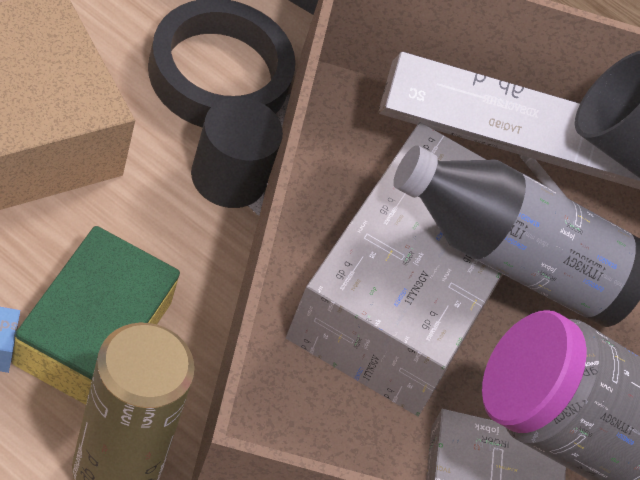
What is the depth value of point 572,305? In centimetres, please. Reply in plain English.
From the viewpoint of this photo, point 572,305 is 113.1 cm away.

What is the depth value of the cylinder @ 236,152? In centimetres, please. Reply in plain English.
From the viewpoint of this photo, the cylinder @ 236,152 is 115.6 cm away.

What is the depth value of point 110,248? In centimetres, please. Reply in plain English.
From the viewpoint of this photo, point 110,248 is 111.3 cm away.

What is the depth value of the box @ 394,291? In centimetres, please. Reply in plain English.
From the viewpoint of this photo, the box @ 394,291 is 110.7 cm away.

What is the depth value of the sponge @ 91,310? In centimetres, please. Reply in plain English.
From the viewpoint of this photo, the sponge @ 91,310 is 108.4 cm away.

